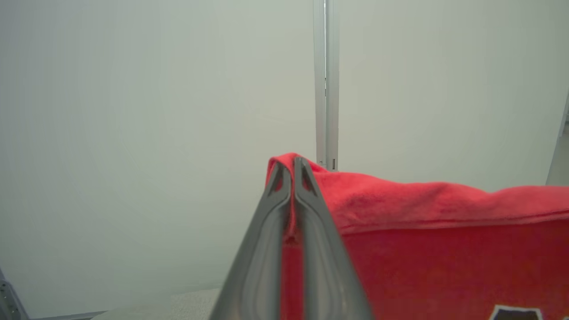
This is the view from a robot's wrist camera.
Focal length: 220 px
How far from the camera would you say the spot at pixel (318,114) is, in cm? 63.4 cm
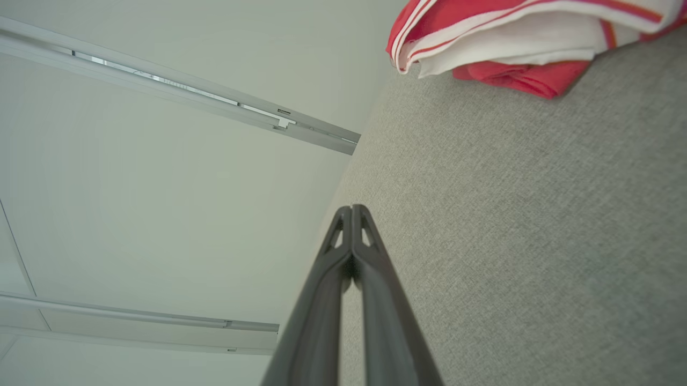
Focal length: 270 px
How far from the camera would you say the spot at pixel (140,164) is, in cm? 70.1 cm
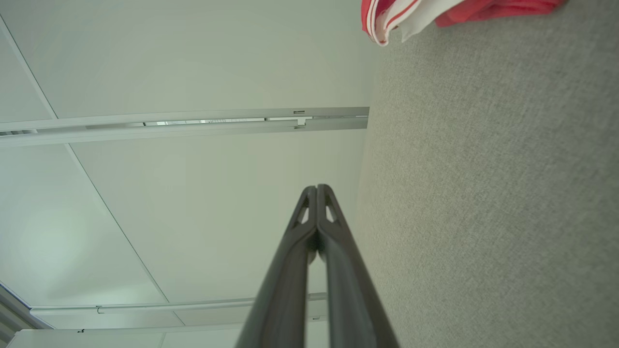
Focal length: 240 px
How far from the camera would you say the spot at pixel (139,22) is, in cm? 55.0 cm
